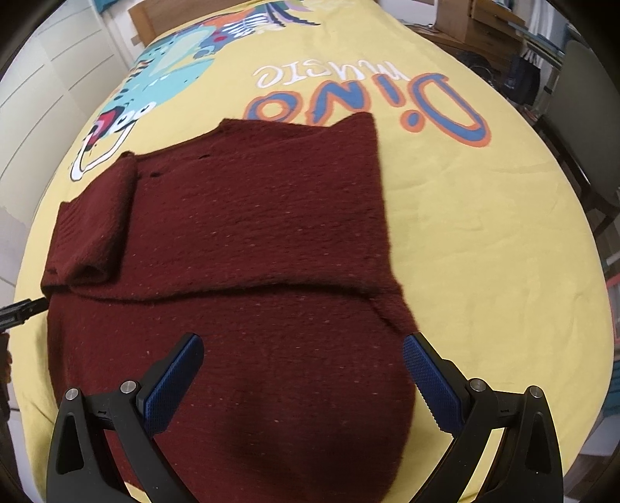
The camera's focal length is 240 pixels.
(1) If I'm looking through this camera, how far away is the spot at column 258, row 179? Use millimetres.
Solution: Around 214 millimetres
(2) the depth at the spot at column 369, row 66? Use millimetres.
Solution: Around 321 millimetres
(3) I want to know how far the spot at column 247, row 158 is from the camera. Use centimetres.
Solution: Around 22.4 centimetres
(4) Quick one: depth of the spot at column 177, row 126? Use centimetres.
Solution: Around 29.6 centimetres
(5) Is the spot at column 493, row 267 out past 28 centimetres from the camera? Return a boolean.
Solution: False
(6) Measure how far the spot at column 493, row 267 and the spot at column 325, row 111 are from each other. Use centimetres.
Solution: Around 25.7 centimetres
